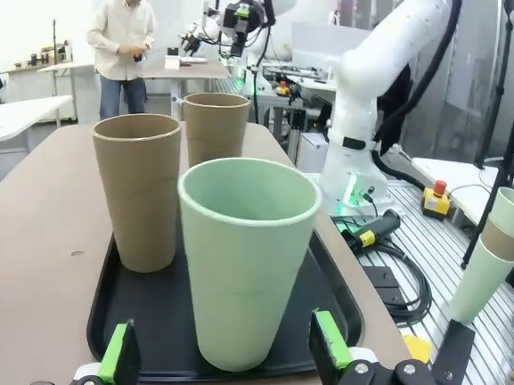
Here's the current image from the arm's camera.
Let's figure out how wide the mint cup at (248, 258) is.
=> About 0.074 m.
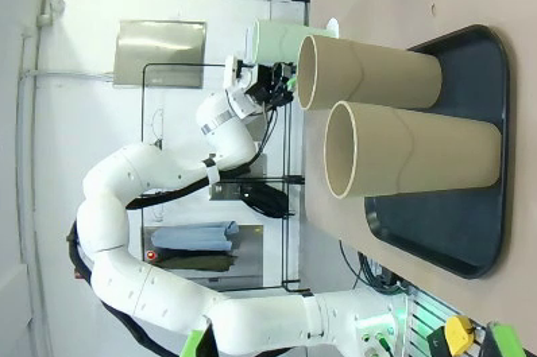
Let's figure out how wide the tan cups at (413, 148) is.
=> About 0.073 m.
